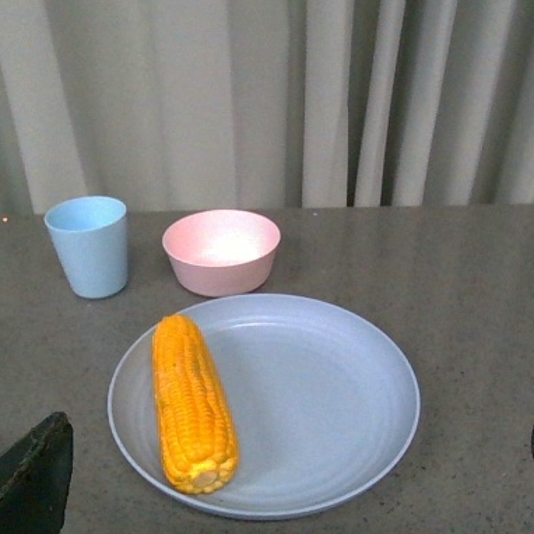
Distance of the corn @ (192, 400) relative to the plate @ (325, 393)? (Unit: cm) Return JSON.
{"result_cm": 11.3}
To pick up the corn @ (192, 400), how wide is it across? (Unit: cm) Return JSON.
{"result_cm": 4.7}
Quick one: depth of the corn @ (192, 400)? (Unit: cm) Return JSON.
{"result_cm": 36.0}
